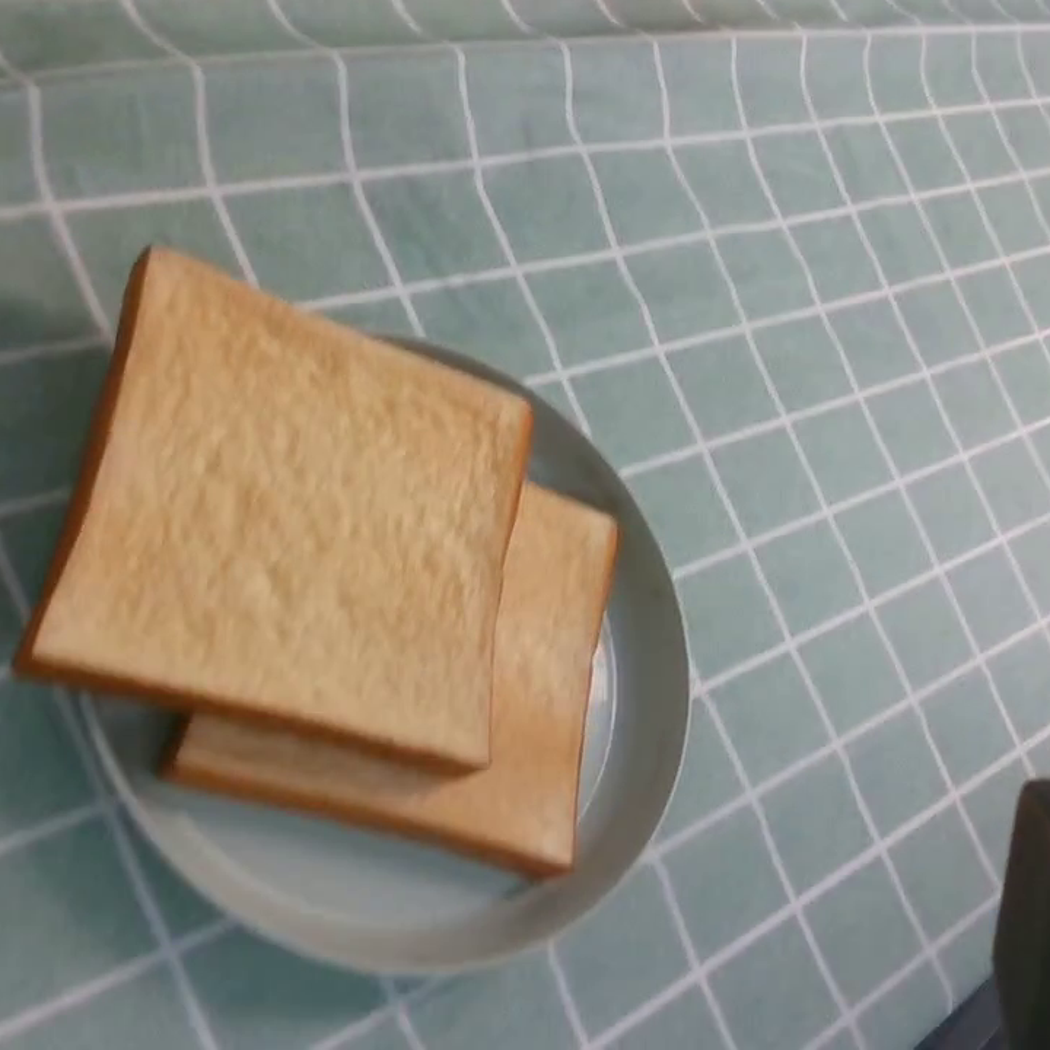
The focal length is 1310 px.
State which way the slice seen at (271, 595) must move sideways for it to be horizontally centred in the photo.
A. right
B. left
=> A
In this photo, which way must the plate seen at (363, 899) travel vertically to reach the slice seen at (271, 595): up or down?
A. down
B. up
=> B
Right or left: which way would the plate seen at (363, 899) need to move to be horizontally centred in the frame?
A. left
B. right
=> B
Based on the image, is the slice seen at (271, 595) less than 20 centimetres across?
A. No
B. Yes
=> B
